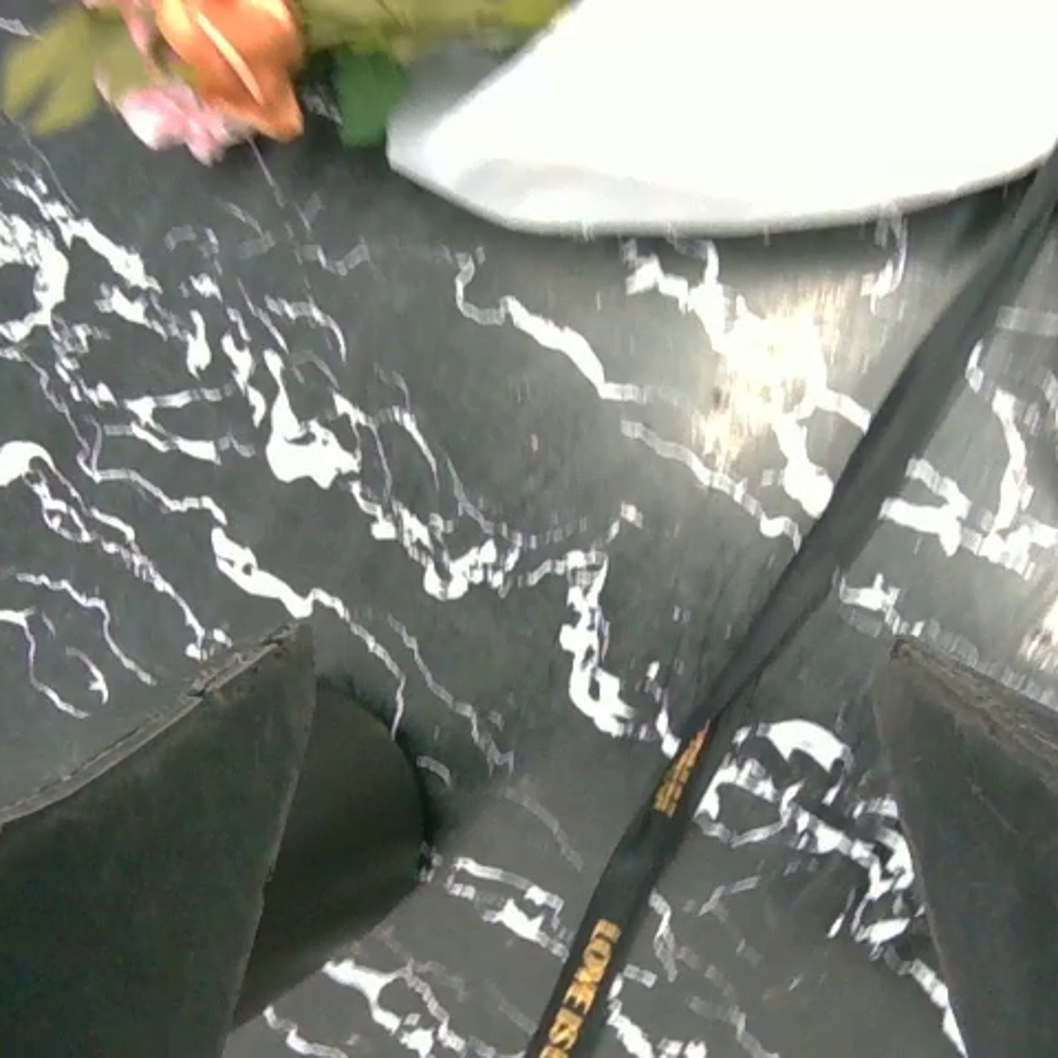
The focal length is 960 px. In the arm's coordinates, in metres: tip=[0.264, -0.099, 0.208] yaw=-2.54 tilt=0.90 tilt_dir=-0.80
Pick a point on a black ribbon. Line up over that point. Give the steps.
Black ribbon: pixel (922, 391)
Where the gripper would land: (712, 588)
Error right in the picture ≈ 0.071 m
Error up in the picture ≈ 0.066 m
Picture right, in the arm's axes = (cos(yaw), sin(yaw)) = (cos(-2.54), sin(-2.54)) = (-0.824, -0.566)
Picture up, in the arm's axes = (-sin(yaw), cos(yaw)) = (0.566, -0.824)
Move = error right × picture right + error up × picture up = 0.071 × (-0.824, -0.566) + 0.066 × (0.566, -0.824) = (-0.021, -0.095) m
Target = tip + move = (0.264, -0.099) + (-0.021, -0.095) = (0.243, -0.194) m
Distance to move = √((-0.021)² + (-0.095)²) = 0.097 m
Lined up before the move (within 0.02 m)? 0.097 ≥ 0.02, so no
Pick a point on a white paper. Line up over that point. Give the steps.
White paper: pixel (688, 115)
Where the gripper would land: (712, 588)
Error right in the picture ≈ -0.001 m
Error up in the picture ≈ 0.142 m
Picture right, in the arm's axes = (cos(yaw), sin(yaw)) = (cos(-2.54), sin(-2.54)) = (-0.824, -0.566)
Picture up, in the arm's axes = (-sin(yaw), cos(yaw)) = (0.566, -0.824)
Move = error right × picture right + error up × picture up = -0.001 × (-0.824, -0.566) + 0.142 × (0.566, -0.824) = (0.081, -0.116) m
Target = tip + move = (0.264, -0.099) + (0.081, -0.116) = (0.345, -0.215) m
Distance to move = √(0.081² + (-0.116)²) = 0.141 m
Lined up before the move (within 0.02 m)? 0.141 ≥ 0.02, so no
